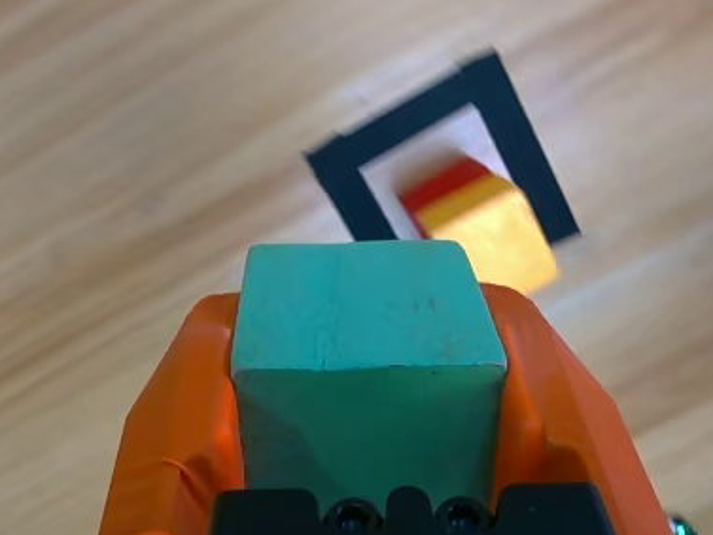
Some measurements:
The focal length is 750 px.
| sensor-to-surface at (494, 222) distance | 29.1 cm |
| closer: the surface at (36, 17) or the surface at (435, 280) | the surface at (435, 280) |
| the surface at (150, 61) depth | 34.1 cm |
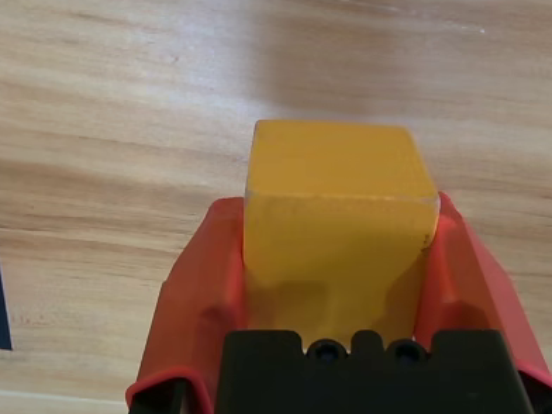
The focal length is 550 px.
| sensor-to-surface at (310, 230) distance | 11.7 cm |
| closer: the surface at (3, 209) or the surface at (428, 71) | the surface at (428, 71) |
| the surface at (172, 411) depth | 8.8 cm |
